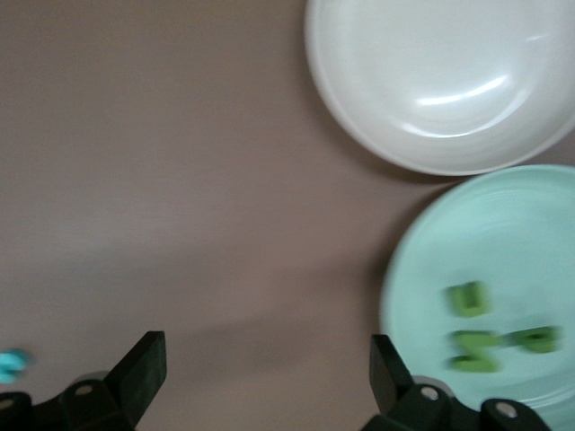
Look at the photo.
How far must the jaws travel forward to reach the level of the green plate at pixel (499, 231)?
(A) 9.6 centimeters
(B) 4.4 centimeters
(A) 9.6 centimeters
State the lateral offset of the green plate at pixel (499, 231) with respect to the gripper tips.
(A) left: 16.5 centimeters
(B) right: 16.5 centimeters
(B) right: 16.5 centimeters
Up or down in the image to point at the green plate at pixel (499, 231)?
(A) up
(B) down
(A) up
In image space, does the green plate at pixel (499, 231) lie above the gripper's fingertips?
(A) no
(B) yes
(B) yes
